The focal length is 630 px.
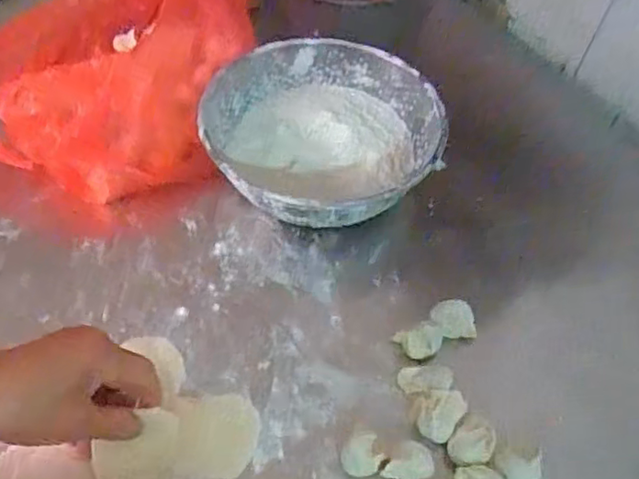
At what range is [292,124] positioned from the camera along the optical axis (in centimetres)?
64.6

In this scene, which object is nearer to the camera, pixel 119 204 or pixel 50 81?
pixel 50 81

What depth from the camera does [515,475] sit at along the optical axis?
0.458 meters

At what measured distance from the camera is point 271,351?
53.2 cm

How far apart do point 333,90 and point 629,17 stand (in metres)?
0.372

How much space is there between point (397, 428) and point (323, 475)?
6.8cm

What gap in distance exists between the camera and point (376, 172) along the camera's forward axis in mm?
609

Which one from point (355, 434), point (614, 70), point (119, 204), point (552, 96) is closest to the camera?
point (355, 434)

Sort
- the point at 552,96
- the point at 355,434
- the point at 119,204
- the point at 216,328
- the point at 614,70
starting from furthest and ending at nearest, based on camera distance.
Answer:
the point at 552,96 > the point at 614,70 > the point at 119,204 > the point at 216,328 > the point at 355,434

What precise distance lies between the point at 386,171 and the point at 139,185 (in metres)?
0.240

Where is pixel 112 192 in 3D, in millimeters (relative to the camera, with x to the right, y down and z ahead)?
(-197, -45, 600)

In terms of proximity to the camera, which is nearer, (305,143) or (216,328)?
(216,328)

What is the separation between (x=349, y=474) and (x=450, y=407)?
0.301ft

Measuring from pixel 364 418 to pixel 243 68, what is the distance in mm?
369

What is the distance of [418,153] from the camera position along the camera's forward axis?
0.612m

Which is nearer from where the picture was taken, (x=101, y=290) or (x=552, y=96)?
(x=101, y=290)

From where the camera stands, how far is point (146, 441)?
45.2 cm

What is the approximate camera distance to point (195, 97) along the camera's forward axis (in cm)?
63.7

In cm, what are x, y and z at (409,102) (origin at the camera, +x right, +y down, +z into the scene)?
(9.1, -13.9, 64.1)

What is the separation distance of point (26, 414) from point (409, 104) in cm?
44.5

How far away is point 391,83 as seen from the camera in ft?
2.148

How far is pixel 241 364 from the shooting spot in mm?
525

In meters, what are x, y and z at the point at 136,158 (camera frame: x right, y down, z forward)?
(-0.171, -0.076, 0.589)
